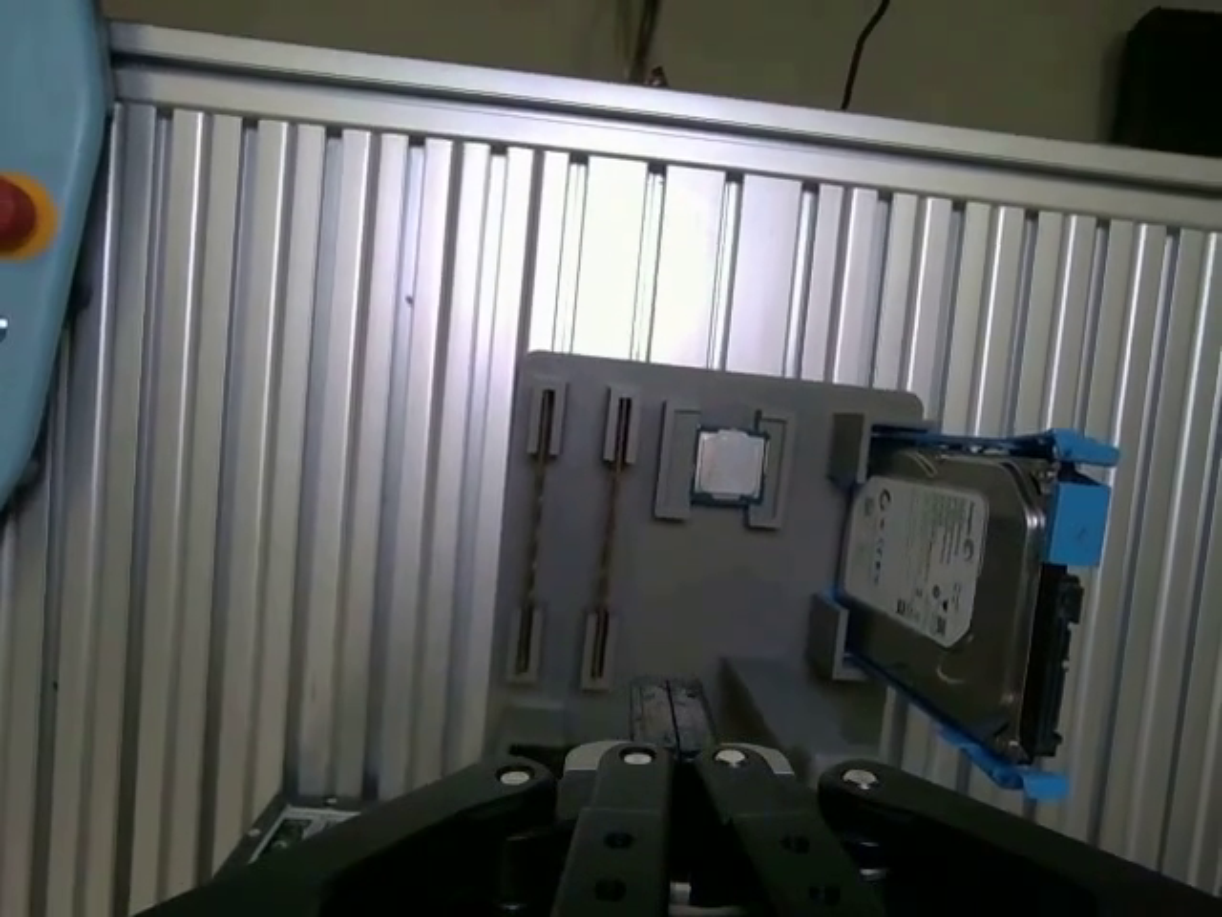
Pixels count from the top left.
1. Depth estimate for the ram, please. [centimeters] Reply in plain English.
That's 37.3 cm.
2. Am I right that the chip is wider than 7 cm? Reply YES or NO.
NO
